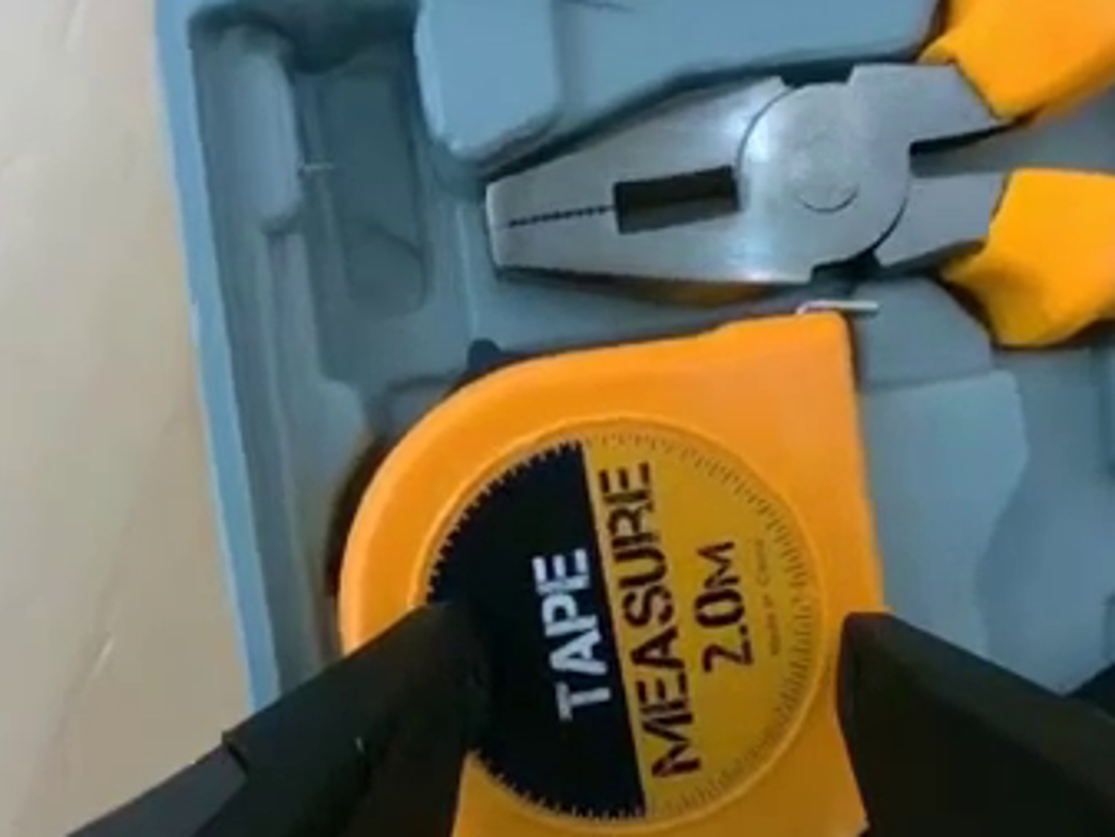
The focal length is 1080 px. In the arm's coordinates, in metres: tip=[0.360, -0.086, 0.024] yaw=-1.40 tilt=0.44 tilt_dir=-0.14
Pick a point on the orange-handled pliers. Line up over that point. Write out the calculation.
Orange-handled pliers: pixel (752, 183)
Spot straight below the gripper: (674, 656)
Offset right in the image ~ 0.011 m
Offset up in the image ~ 0.051 m
Image right, in the arm's axes = (cos(yaw), sin(yaw)) = (cos(-1.40), sin(-1.40)) = (0.170, -0.985)
Image up, in the arm's axes = (-sin(yaw), cos(yaw)) = (0.985, 0.170)
Move = offset right * image right + offset up * image up = 0.011 * (0.170, -0.985) + 0.051 * (0.985, 0.170) = (0.052, -0.002) m
Target = tip + move = (0.360, -0.086) + (0.052, -0.002) = (0.412, -0.088) m
Distance to move = sqrt(0.052**2 + (-0.002)**2) = 0.052 m
Lined up already (within 0.02 m)? 0.052 >= 0.02, so no
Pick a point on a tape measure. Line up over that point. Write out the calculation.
Tape measure: pixel (620, 497)
Spot straight below the gripper: (674, 656)
Offset right in the image ~ -0.005 m
Offset up in the image ~ 0.016 m
Image right, in the arm's axes = (cos(yaw), sin(yaw)) = (cos(-1.40), sin(-1.40)) = (0.170, -0.985)
Image up, in the arm's axes = (-sin(yaw), cos(yaw)) = (0.985, 0.170)
Move = offset right * image right + offset up * image up = -0.005 * (0.170, -0.985) + 0.016 * (0.985, 0.170) = (0.015, 0.008) m
Target = tip + move = (0.360, -0.086) + (0.015, 0.008) = (0.375, -0.078) m
Distance to move = sqrt(0.015**2 + 0.008**2) = 0.017 m
Lined up already (within 0.02 m)? 0.017 < 0.02, so yes
